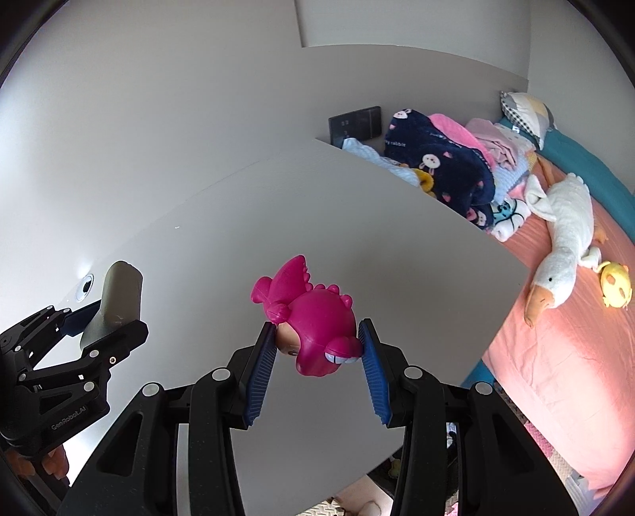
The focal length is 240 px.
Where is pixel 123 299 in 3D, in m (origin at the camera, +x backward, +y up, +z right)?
(-0.127, -0.022, -0.133)

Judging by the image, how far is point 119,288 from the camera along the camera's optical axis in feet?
0.425

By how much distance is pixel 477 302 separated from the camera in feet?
0.742

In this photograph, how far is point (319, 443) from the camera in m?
0.168

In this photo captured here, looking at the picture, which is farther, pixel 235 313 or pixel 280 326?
pixel 235 313

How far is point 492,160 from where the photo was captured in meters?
0.435

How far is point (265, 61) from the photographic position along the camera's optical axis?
1.047 ft

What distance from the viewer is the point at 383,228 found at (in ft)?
1.000

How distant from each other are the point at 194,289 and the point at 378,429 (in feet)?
0.846

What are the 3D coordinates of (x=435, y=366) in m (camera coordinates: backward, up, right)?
(-0.196, -0.093, 0.111)

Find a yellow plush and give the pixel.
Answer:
(614, 284)

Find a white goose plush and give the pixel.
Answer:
(563,246)

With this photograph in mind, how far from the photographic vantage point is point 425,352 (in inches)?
8.08

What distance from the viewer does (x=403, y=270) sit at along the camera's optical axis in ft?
0.863

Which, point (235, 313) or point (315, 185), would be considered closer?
point (235, 313)

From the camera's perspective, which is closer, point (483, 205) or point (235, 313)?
point (235, 313)

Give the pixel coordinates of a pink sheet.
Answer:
(556, 357)

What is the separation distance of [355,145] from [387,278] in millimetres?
413

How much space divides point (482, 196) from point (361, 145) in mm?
310

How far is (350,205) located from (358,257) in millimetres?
97
